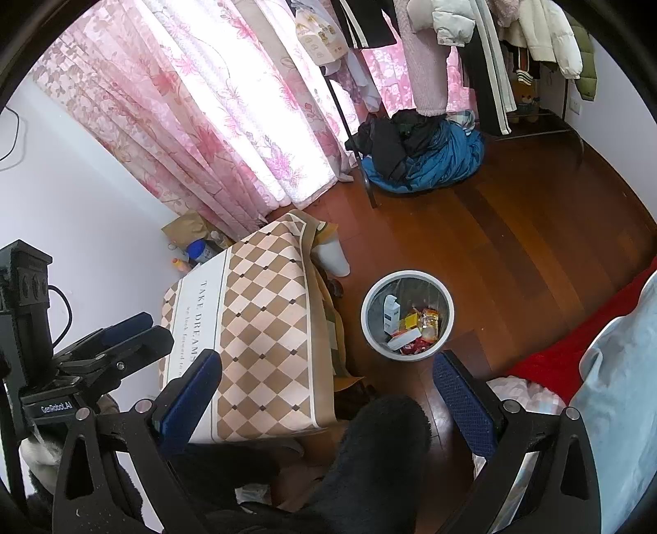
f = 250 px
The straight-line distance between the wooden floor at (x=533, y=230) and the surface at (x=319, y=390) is 105 centimeters.
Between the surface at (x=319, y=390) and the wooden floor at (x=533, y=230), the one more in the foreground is the surface at (x=319, y=390).
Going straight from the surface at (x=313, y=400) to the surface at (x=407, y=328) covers 43 centimeters.
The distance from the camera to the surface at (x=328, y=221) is 126 centimeters.
